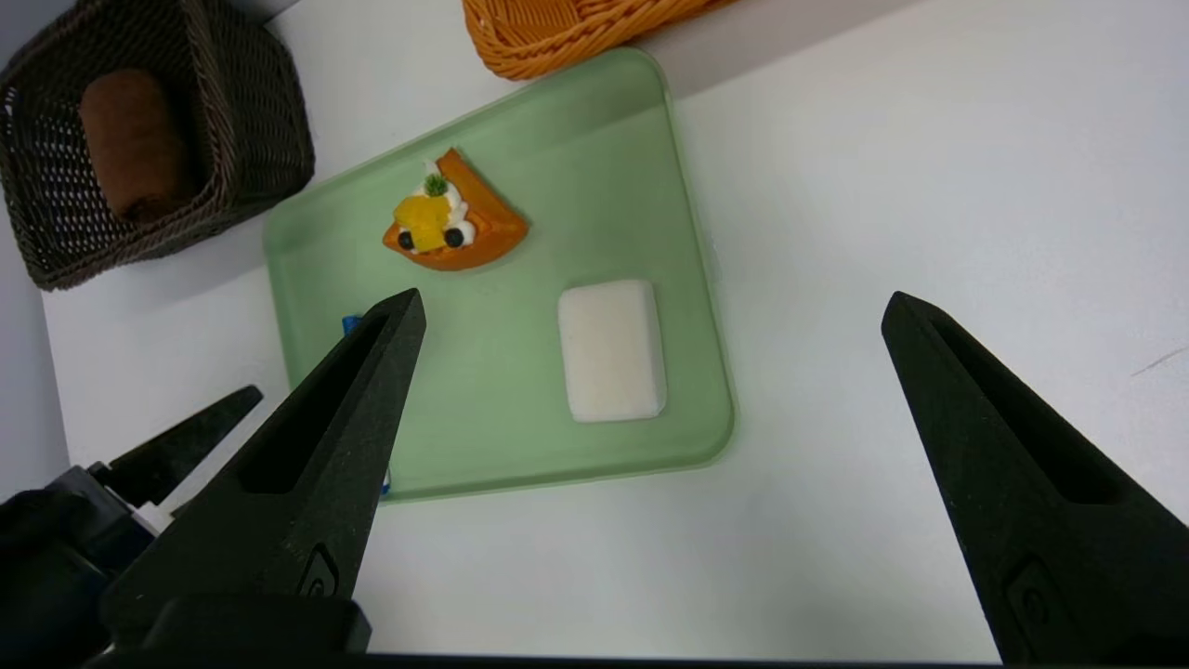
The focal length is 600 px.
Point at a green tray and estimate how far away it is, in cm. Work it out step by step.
Pixel: (571, 145)
Edge pixels: (455, 121), (530, 484)
Size in pixels = √((530 − 455)² + (484 − 121)²) = 371 px
True size ≈ 27.1 cm
Distance = focal length × true size ÷ size in pixels = 600 × 27.1 ÷ 371 = 43.8 cm
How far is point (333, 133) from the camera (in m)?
0.504
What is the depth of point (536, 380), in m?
0.426
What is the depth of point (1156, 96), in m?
0.279
